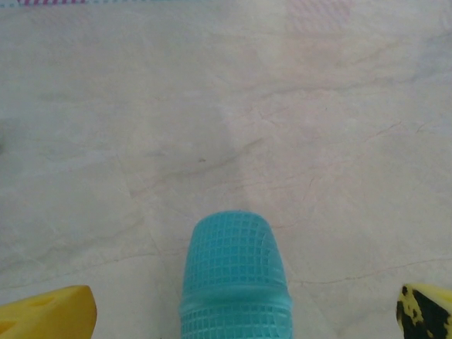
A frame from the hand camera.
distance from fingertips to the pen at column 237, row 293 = 15 mm
